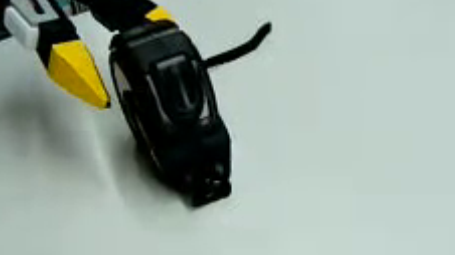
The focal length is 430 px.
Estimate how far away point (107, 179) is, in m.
0.261
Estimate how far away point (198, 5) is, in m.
0.532
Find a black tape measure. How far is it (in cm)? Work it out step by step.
Position in the image: (158, 67)
Opposite edges: (143, 25), (203, 203)
Size in the image = √((203 − 143)² + (203 − 25)²) = 188 px
Physical size ≈ 10.5 cm
Depth = focal length × physical size / size in the image = 430 × 10.5 / 188 = 24.0 cm
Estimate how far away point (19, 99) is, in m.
0.380
